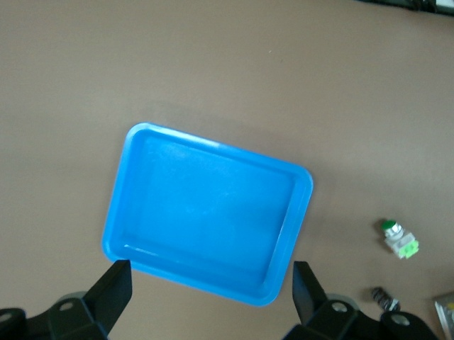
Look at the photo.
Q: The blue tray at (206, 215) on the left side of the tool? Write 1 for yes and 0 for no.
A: 1
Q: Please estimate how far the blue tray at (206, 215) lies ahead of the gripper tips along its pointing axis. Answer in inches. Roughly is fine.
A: 14 in from the fingertips.
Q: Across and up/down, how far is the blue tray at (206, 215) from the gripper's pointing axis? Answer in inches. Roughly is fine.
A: Move 1 in left and 2 in down.
